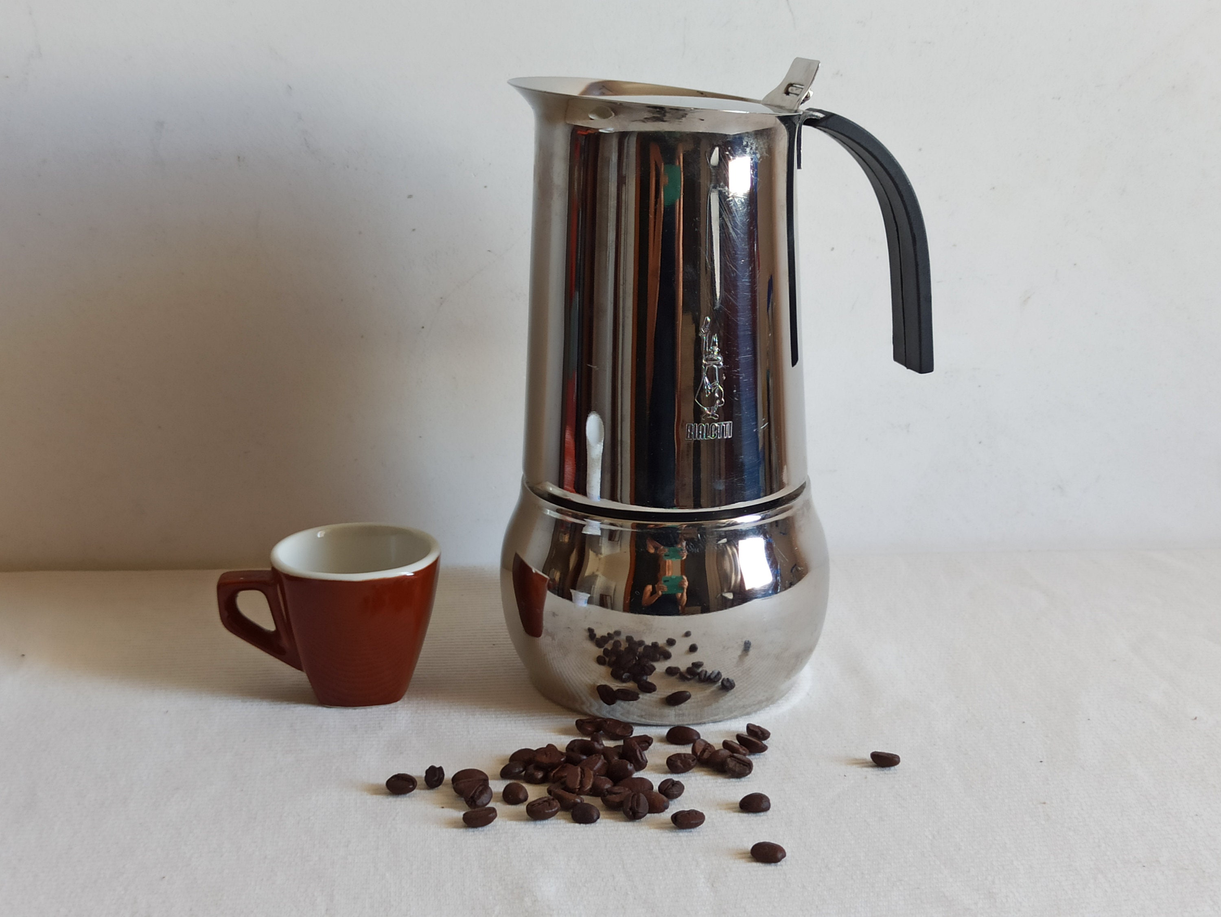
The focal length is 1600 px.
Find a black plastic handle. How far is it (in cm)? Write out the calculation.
Location: (898, 236)
Edge pixels: (846, 119), (932, 370)
Apparent span = √((932 − 846)² + (370 − 119)²) = 265 px
Actual span ≈ 9.4 cm
Depth = focal length × actual span ÷ apparent span = 1600 × 9.4 ÷ 265 = 56.8 cm
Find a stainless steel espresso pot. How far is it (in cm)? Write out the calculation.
Location: (677, 396)
Edge pixels: (652, 718), (701, 93)
Apparent span = √((701 − 652)² + (718 − 93)²) = 627 px
Actual span ≈ 21.6 cm
Depth = focal length × actual span ÷ apparent span = 1600 × 21.6 ÷ 627 = 55.1 cm
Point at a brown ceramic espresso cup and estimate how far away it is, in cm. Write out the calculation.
Location: (343, 608)
Edge pixels: (221, 613), (431, 603)
Apparent span = √((431 − 221)² + (613 − 603)²) = 210 px
Actual span ≈ 7.5 cm
Depth = focal length × actual span ÷ apparent span = 1600 × 7.5 ÷ 210 = 57.1 cm
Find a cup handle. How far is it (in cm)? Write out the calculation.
Location: (248, 627)
Edge pixels: (227, 573), (297, 668)
Apparent span = √((297 − 227)² + (668 − 573)²) = 118 px
Actual span ≈ 4.3 cm
Depth = focal length × actual span ÷ apparent span = 1600 × 4.3 ÷ 118 = 58.3 cm
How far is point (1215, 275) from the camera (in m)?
0.705
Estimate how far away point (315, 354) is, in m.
0.678
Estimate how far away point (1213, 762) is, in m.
0.546
